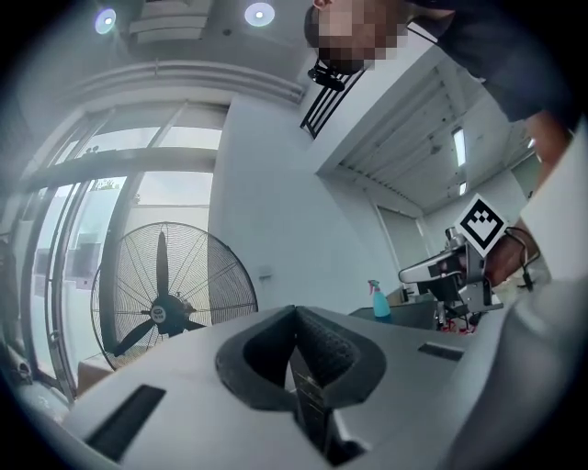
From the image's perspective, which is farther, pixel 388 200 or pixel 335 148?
pixel 388 200

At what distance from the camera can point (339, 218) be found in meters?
1.63

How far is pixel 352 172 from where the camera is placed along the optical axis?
6.996 feet

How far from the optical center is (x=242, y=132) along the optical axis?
4.945ft

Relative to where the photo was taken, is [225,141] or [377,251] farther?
[377,251]

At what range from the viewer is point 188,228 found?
599 millimetres

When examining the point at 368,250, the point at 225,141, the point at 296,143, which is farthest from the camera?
the point at 296,143

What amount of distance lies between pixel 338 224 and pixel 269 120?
2053 millimetres

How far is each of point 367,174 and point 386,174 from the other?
470 millimetres

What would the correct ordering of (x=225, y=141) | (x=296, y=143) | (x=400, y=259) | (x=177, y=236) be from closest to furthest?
1. (x=177, y=236)
2. (x=225, y=141)
3. (x=296, y=143)
4. (x=400, y=259)

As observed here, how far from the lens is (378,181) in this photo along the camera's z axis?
2.49 metres

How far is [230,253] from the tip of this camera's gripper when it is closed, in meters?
0.61

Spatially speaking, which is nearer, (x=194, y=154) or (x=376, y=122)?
(x=376, y=122)

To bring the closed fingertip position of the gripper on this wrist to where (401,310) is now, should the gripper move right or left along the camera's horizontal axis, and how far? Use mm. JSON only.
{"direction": "right", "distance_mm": 555}

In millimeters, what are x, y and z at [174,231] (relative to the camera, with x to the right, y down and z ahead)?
(-584, -18, 577)

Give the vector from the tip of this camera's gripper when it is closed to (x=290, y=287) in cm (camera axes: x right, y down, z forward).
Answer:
(-0.5, 34.8, 90.9)

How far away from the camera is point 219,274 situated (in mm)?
682

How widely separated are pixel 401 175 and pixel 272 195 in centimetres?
288.4

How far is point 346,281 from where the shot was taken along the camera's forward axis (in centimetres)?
128.2

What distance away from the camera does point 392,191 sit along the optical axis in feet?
9.39

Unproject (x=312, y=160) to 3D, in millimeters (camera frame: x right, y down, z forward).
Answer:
(312, -1050, 1779)

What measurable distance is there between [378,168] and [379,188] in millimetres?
540

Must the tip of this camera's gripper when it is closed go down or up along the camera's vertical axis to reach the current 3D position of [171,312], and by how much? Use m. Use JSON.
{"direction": "down", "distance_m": 0.263}

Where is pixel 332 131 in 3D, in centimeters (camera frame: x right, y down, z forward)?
(50.7, -126.3, 141.6)

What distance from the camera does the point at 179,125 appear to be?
147.5 cm

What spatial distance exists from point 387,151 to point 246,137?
6.963ft

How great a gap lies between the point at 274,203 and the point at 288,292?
793mm
